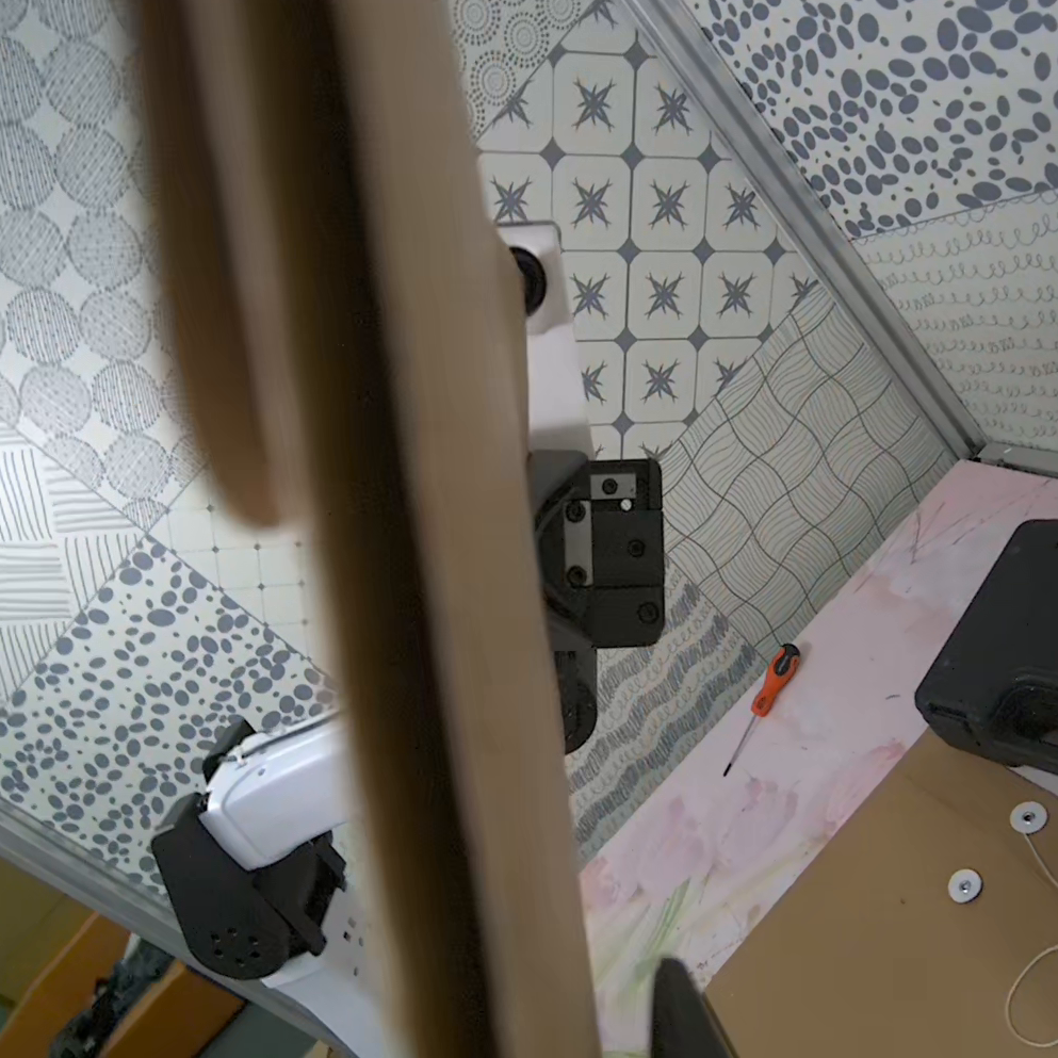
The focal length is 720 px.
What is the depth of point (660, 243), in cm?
73.5
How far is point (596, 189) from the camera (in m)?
0.709
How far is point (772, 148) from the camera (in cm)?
71.2
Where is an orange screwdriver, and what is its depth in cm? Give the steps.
Location: (788, 654)
Endpoints: (722, 774), (795, 646)
Apparent size = √((795 - 722)² + (774 - 646)²) = 147 px
Physical size ≈ 15.5 cm
Depth = focal length · physical size / apparent size = 720 · 15.5 / 147 = 75.9 cm
